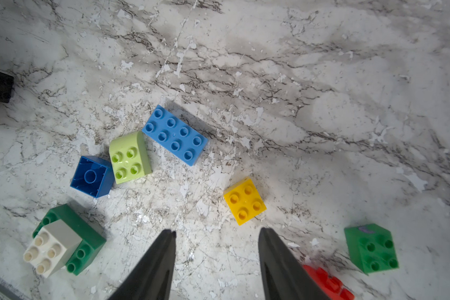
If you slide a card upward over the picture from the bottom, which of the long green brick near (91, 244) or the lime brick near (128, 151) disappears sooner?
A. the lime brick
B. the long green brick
B. the long green brick
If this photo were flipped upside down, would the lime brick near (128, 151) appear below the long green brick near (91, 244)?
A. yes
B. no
A. yes
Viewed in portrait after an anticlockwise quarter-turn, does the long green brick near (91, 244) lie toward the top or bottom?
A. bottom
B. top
A. bottom
